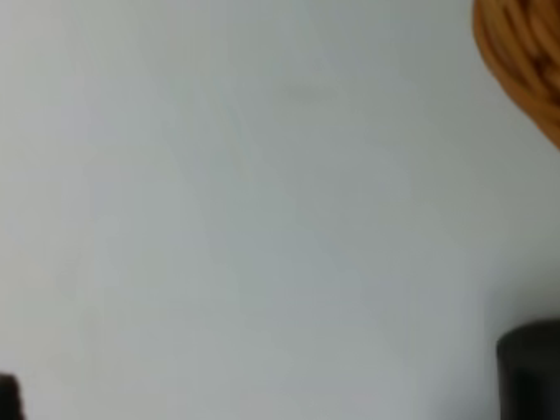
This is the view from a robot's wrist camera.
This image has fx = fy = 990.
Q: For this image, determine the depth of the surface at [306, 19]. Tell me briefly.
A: Roughly 238 millimeters.
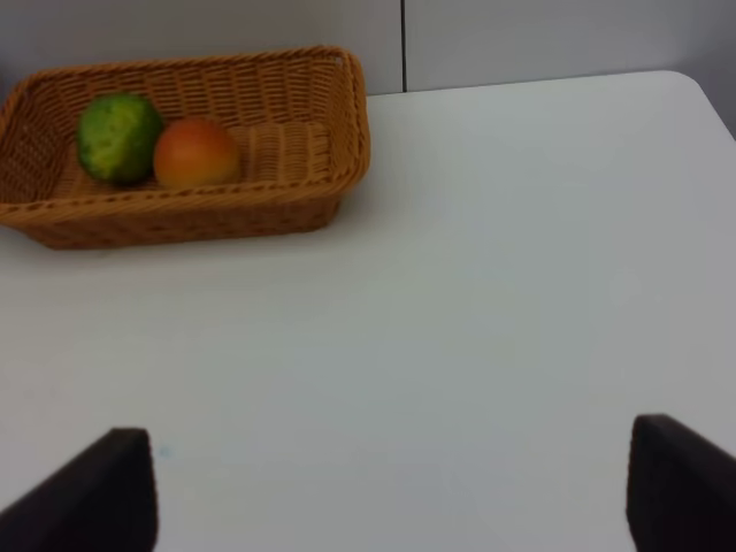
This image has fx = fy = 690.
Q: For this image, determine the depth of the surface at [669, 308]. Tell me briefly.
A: Roughly 443 millimeters.
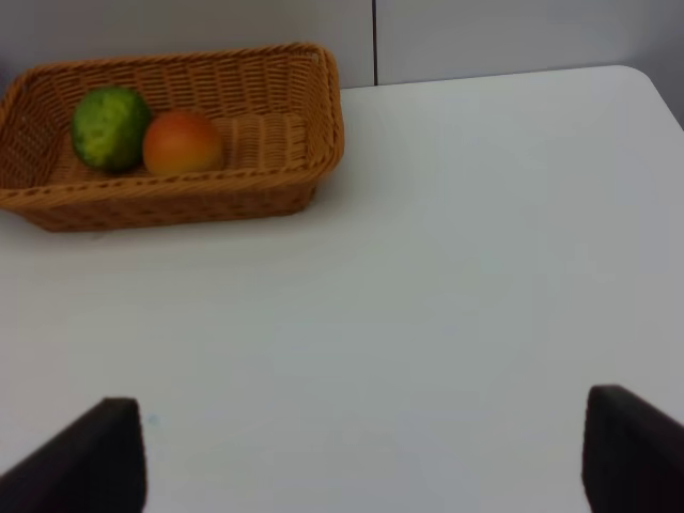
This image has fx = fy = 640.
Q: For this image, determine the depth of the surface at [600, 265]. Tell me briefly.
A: Roughly 458 millimeters.
